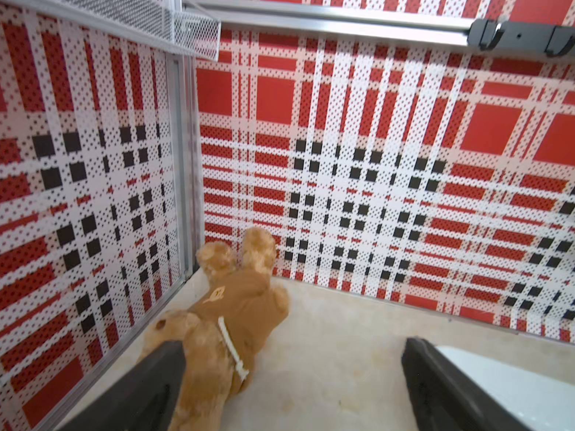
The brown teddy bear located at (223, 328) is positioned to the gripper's left.
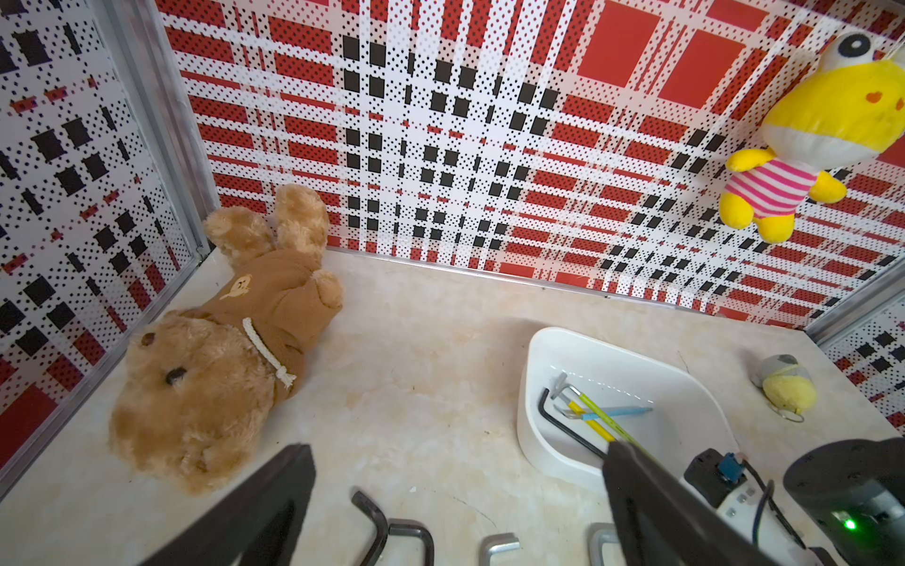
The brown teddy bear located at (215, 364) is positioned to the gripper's left.
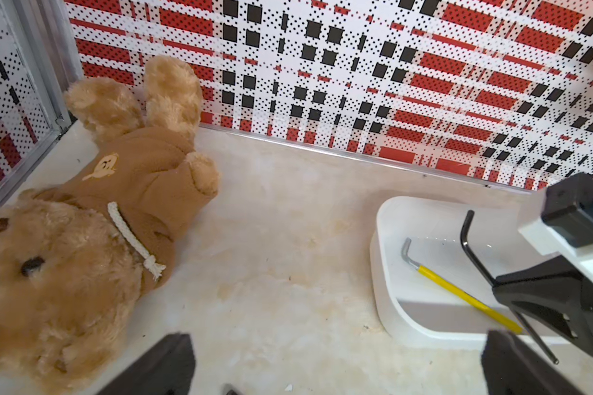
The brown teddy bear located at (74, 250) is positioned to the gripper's left.
